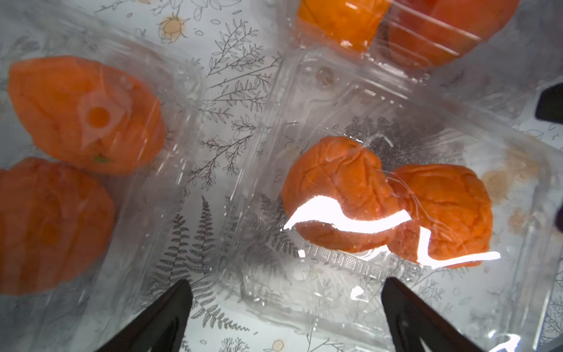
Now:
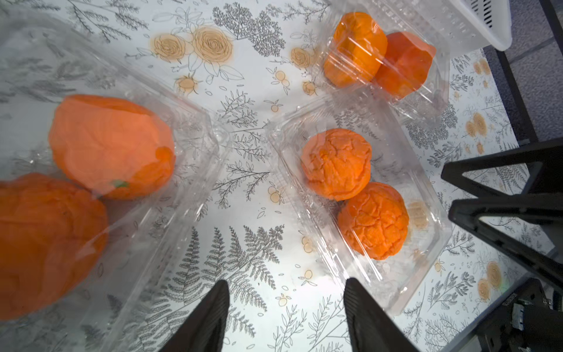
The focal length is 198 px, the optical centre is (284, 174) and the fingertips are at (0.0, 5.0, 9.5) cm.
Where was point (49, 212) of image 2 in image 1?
[30, 197]
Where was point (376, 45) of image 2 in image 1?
out of view
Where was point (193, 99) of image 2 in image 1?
[179, 46]
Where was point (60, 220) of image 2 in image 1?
[43, 204]
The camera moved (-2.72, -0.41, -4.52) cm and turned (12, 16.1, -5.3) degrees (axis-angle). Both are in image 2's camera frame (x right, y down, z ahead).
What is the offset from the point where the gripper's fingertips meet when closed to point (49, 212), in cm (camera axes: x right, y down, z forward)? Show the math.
Match in image 1: (30, 197)
Lens distortion: small
With the camera's turn undone = (30, 197) rotated by (-12, -16.1, 5.3) degrees = (-240, 226)
Disparity in x = -240 - 49 = -289 px
Pixels from centre = -240 - 284 = -524 px
Depth = (focal length * move right - pixels from centre * move ahead) / disparity = (198 * (-2.72) - (-524) * (-4.52)) / (-289) = (-538.56 - 2368.48) / (-289) = -2907.04 / (-289) = 10.1 cm
Right of the camera = (x - centre x) * depth / focal length = (49 - 284) * 10.1 / 198 = -12.0 cm
Down from the camera = (y - centre y) * depth / focal length = (212 - 174) * 10.1 / 198 = 1.9 cm
Offset = (right, down, depth) - fingertips = (-12.0, 1.9, 10.1) - (0.0, 5.0, 9.5) = (-12.0, -3.1, 0.6) cm
If I closed now, would that point be between the fingertips? no
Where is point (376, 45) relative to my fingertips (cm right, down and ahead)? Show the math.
Match in image 1: out of view, so can't triangulate
Depth: about 21.6 cm
Right of the camera: about 10.1 cm
Down from the camera: about -13.2 cm
Offset = (right, down, depth) - fingertips = (10.1, -13.2, 21.6) - (0.0, 5.0, 9.5) = (10.1, -18.2, 12.1) cm
If I closed now, would that point be between the fingertips? no
